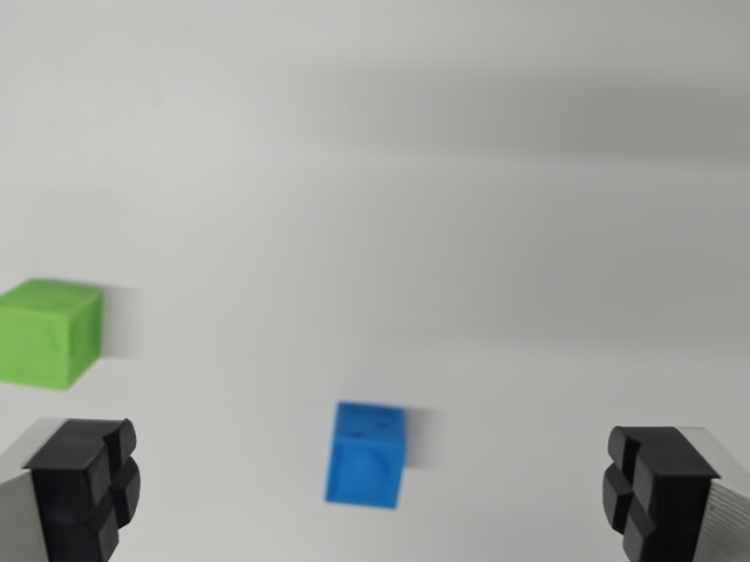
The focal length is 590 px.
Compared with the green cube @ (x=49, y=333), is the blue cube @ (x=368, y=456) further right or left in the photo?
right
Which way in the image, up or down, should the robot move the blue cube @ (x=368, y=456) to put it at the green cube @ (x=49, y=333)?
up
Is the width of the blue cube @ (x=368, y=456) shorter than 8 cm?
yes
